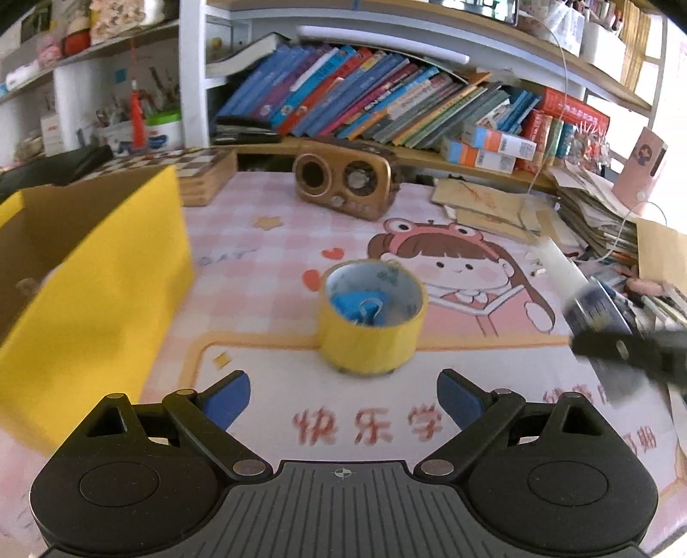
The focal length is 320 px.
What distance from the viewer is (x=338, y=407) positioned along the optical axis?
20.5cm

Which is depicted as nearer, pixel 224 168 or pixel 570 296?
pixel 570 296

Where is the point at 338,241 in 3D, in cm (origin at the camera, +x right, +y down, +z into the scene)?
(-0.7, -6.1, 35.5)

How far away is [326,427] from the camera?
193 mm

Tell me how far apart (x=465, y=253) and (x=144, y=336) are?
343mm

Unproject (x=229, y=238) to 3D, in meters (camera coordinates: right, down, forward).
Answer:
(-0.131, -0.065, 0.344)

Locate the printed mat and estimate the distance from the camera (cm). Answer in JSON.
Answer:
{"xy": [365, 424], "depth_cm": 19.7}

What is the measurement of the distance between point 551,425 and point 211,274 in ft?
0.978

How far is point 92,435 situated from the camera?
2.38 inches

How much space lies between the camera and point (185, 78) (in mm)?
387

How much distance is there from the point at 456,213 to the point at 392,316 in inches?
9.97

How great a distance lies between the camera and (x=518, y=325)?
0.278 m

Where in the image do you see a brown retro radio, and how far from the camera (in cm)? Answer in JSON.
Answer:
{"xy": [343, 184], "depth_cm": 37.7}

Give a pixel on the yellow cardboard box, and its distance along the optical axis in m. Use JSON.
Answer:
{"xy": [99, 292], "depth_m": 0.143}

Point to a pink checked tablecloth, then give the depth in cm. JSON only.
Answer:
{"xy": [266, 240], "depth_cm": 34.7}

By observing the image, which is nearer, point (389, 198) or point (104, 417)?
point (104, 417)

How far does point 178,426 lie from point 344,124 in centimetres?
58.3

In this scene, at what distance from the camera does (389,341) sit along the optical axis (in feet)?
0.673

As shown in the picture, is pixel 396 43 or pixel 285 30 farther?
pixel 285 30

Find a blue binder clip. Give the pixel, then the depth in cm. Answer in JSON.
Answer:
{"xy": [360, 304], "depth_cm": 23.5}

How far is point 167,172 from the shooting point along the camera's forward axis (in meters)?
0.206

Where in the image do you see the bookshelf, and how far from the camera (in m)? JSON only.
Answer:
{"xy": [365, 99], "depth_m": 0.502}

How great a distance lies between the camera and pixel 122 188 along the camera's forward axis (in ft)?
0.723
